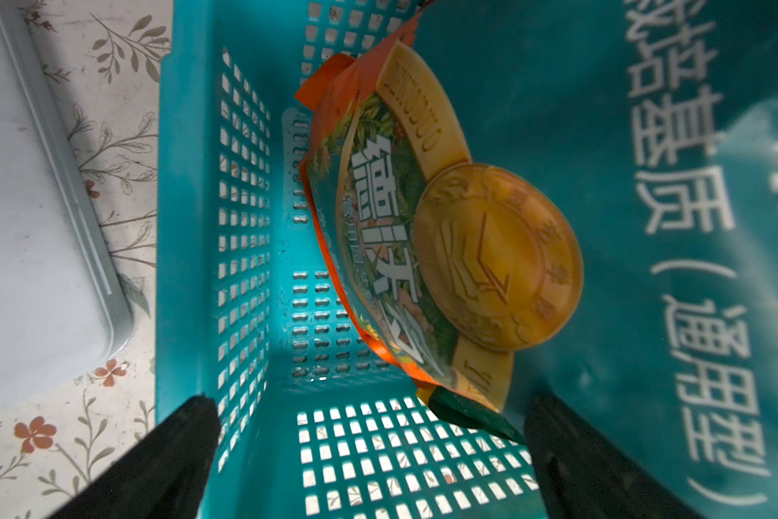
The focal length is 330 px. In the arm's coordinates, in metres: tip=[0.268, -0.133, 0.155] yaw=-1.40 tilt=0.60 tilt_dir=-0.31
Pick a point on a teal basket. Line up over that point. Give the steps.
Teal basket: pixel (333, 444)
Going straight down, the gripper lands at: (306, 311)
Offset right in the picture ≈ 0.011 m
Offset up in the picture ≈ -0.066 m
Picture right, in the arm's axes = (cos(yaw), sin(yaw)) = (cos(-1.40), sin(-1.40)) = (0.170, -0.985)
Picture up, in the arm's axes = (-sin(yaw), cos(yaw)) = (0.985, 0.170)
Move = offset right · picture right + offset up · picture up = 0.011 · (0.170, -0.985) + (-0.066) · (0.985, 0.170) = (-0.063, -0.022) m
New position = tip + move = (0.268, -0.133) + (-0.063, -0.022) = (0.205, -0.155) m
Distance to move = √((-0.063)² + (-0.022)²) = 0.067 m
Lined up already (within 0.02 m)? 0.067 ≥ 0.02, so no
